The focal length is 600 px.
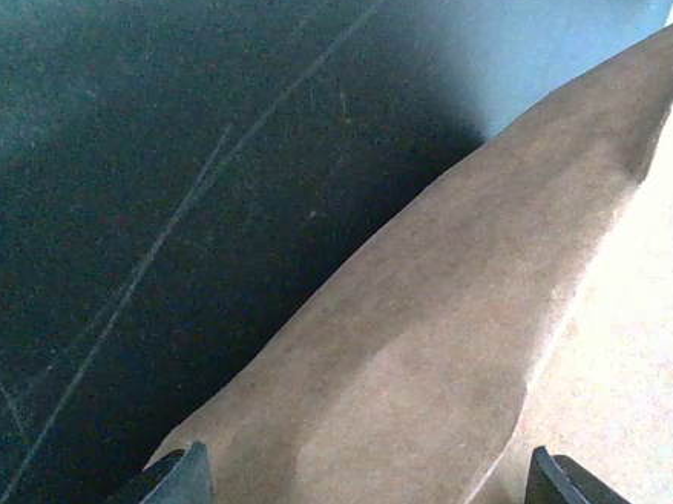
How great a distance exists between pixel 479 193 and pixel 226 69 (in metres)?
0.062

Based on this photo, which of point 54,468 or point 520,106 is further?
point 520,106

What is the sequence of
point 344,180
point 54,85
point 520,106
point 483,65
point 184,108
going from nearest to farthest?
point 54,85
point 184,108
point 344,180
point 483,65
point 520,106

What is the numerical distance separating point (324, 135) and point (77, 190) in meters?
0.065

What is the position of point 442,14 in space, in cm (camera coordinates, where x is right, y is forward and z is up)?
(3.0, 16.8, 6.6)

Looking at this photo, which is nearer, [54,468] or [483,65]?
[54,468]

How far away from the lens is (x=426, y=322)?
0.110m

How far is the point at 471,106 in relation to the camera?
0.217 meters

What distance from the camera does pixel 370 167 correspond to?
170mm

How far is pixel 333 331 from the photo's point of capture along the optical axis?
0.396ft

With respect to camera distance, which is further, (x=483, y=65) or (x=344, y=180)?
(x=483, y=65)

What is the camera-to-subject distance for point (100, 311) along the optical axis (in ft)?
0.349

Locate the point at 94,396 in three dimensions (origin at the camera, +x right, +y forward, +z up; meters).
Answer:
(-0.045, 0.113, -0.027)

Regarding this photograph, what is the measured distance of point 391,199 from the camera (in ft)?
0.629

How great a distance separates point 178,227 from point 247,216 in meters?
0.020

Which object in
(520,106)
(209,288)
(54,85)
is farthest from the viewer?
(520,106)

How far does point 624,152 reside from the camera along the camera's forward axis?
123 mm

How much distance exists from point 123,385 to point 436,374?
0.062 metres

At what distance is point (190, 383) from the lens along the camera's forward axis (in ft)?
0.454

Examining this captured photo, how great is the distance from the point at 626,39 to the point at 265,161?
375 millimetres

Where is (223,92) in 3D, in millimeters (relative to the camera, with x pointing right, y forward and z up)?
(-20, 110, 29)

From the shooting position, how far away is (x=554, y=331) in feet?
0.337

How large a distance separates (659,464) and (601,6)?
0.919 ft
